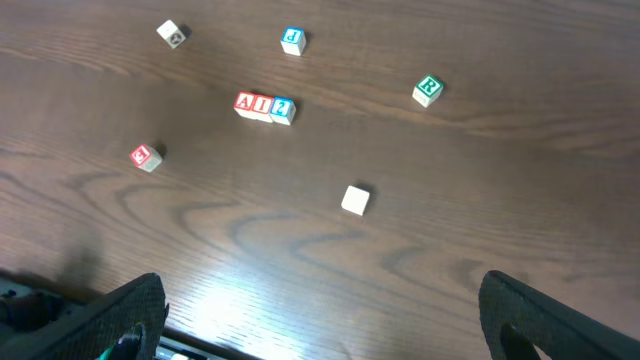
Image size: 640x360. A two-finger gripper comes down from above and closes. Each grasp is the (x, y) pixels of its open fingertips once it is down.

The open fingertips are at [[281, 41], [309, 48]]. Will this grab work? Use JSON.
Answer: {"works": true}

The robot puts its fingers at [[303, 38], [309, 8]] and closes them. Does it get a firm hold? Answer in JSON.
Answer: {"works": false, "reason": "finger_hits_object"}

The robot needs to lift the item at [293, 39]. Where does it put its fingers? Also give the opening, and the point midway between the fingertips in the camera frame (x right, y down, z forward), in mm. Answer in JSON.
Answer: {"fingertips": [[290, 62], [305, 28]], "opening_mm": 70, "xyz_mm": [-31, -225, 548]}

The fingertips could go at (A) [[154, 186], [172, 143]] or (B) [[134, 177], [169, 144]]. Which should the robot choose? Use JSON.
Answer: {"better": "B", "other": "slips"}

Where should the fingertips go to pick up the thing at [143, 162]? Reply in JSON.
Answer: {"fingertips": [[138, 170], [164, 148]]}

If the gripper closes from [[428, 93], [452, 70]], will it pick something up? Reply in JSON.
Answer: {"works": false, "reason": "finger_hits_object"}

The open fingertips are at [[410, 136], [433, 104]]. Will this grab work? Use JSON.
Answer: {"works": false, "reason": "finger_hits_object"}

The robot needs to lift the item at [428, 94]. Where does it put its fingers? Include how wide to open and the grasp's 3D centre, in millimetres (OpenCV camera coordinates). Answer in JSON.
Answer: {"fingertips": [[400, 87], [452, 96]], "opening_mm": 78, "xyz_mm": [167, -132, 494]}

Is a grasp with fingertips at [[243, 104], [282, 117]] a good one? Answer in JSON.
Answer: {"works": false, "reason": "too_narrow"}

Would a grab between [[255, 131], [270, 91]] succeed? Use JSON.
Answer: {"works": true}

